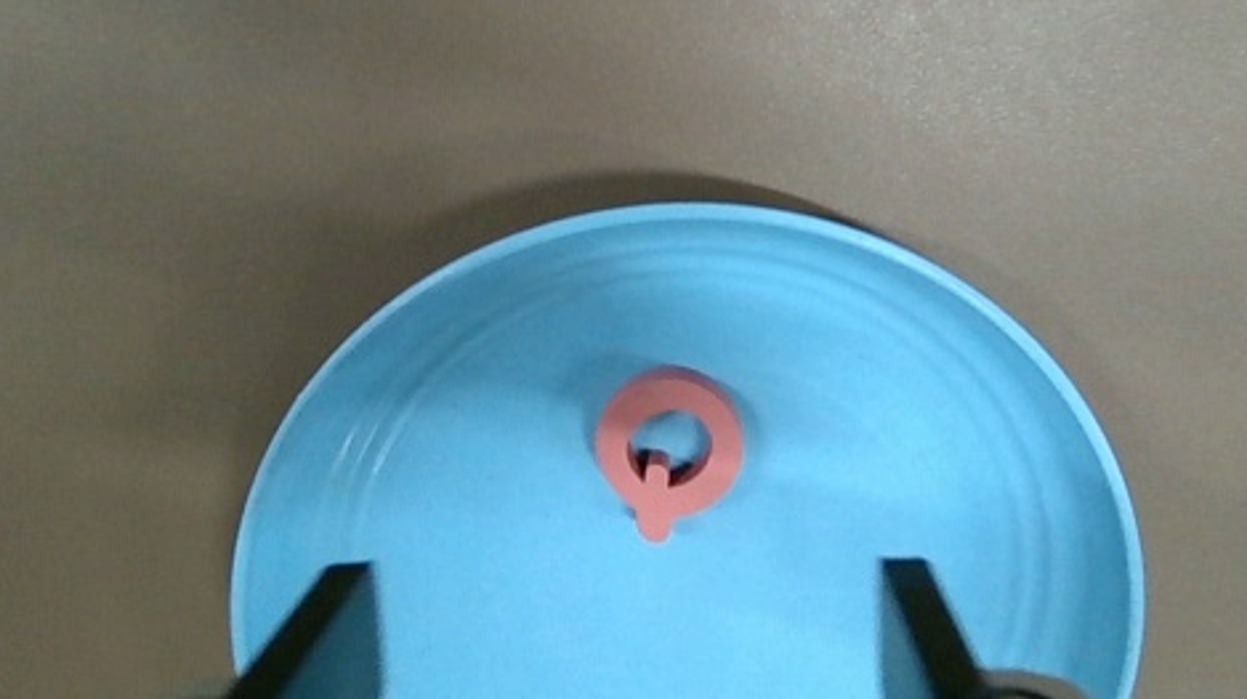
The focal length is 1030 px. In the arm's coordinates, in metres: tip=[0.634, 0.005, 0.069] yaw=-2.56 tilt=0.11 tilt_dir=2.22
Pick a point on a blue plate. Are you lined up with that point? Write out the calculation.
Blue plate: at (594, 687)
Going straight down, the gripper lands at: (642, 434)
Error right in the image: about -0.012 m
Error up in the image: about -0.066 m
Image right, in the arm's axes = (cos(yaw), sin(yaw)) = (cos(-2.56), sin(-2.56)) = (-0.836, -0.549)
Image up, in the arm's axes = (-sin(yaw), cos(yaw)) = (0.549, -0.836)
Move = error right * image right + error up * image up = -0.012 * (-0.836, -0.549) + (-0.066) * (0.549, -0.836) = (-0.026, 0.062) m
Goal = tip + move = (0.634, 0.005) + (-0.026, 0.062) = (0.608, 0.067) m
Distance to move = sqrt((-0.026)^2 + 0.062^2) = 0.067 m
Lined up (within 0.02 m)? 0.067 >= 0.02, so no
